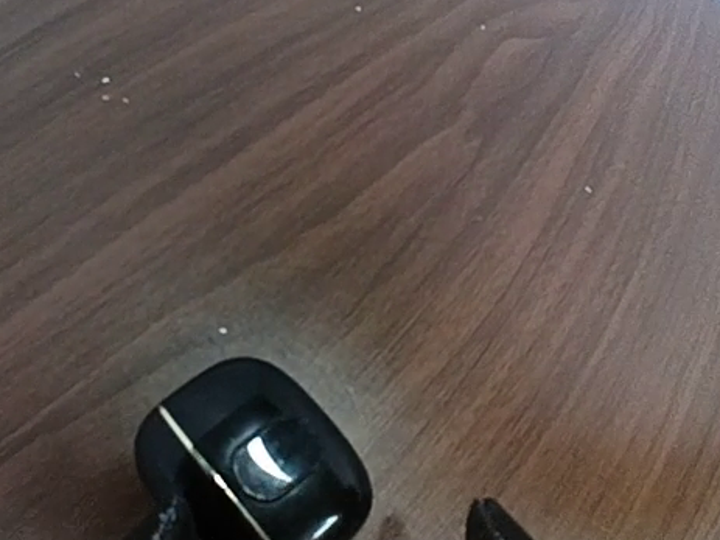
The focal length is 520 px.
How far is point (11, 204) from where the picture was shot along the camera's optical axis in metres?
0.13

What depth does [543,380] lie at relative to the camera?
6.15 inches

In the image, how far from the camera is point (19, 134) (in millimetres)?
144

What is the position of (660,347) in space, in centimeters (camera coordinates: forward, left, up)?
(17.4, -11.3, -3.0)

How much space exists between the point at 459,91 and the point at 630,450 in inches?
5.85

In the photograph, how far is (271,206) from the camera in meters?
0.16

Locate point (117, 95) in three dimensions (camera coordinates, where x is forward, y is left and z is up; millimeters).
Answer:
(159, 83, 60)

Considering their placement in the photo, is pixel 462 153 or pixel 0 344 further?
pixel 462 153

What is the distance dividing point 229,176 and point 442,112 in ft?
0.28

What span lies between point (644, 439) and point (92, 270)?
0.606 feet

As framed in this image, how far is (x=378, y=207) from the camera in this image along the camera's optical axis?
16.6cm

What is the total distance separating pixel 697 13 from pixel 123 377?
1.464 feet

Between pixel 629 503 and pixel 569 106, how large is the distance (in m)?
0.16

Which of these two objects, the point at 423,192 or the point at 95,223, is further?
the point at 423,192

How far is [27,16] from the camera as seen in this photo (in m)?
0.16

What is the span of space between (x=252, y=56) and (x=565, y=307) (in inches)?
5.64

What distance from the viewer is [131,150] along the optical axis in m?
0.15

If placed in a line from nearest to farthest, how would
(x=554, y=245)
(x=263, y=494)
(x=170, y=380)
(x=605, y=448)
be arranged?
1. (x=263, y=494)
2. (x=170, y=380)
3. (x=605, y=448)
4. (x=554, y=245)

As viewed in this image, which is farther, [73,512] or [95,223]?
[95,223]

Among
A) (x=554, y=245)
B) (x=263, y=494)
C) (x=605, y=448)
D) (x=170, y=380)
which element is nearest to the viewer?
(x=263, y=494)

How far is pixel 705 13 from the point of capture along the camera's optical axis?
0.33 meters

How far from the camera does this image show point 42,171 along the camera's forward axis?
5.57 inches

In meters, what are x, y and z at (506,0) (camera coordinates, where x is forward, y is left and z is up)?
(0.240, -0.078, 0.138)
